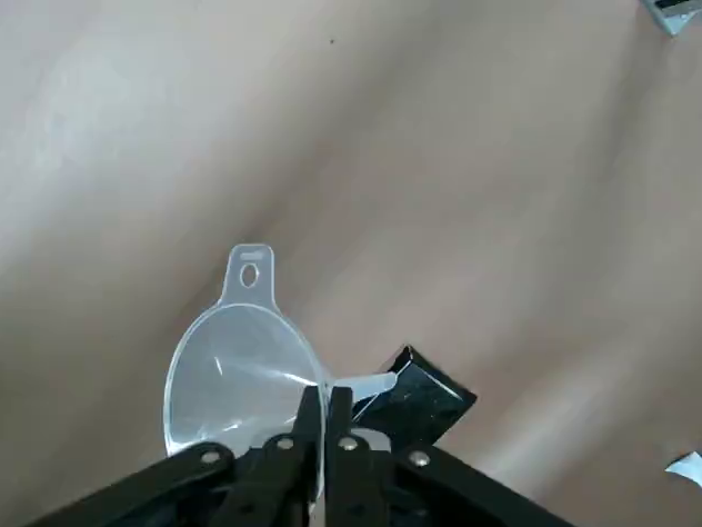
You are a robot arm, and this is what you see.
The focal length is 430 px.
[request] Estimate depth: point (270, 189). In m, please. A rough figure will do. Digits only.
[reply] 0.47
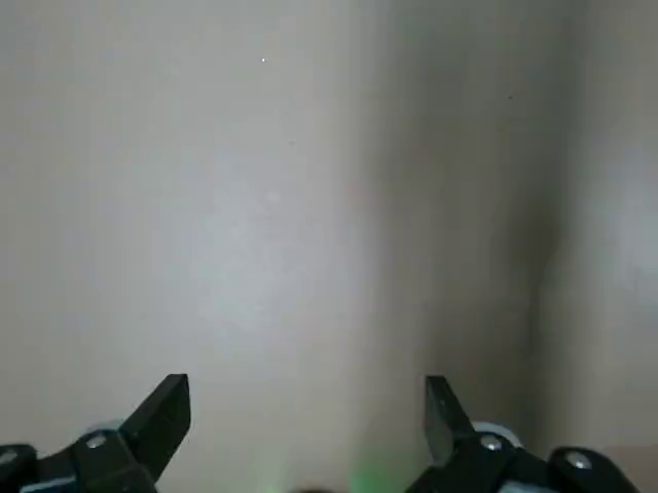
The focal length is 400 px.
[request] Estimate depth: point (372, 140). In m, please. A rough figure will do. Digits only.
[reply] 0.55
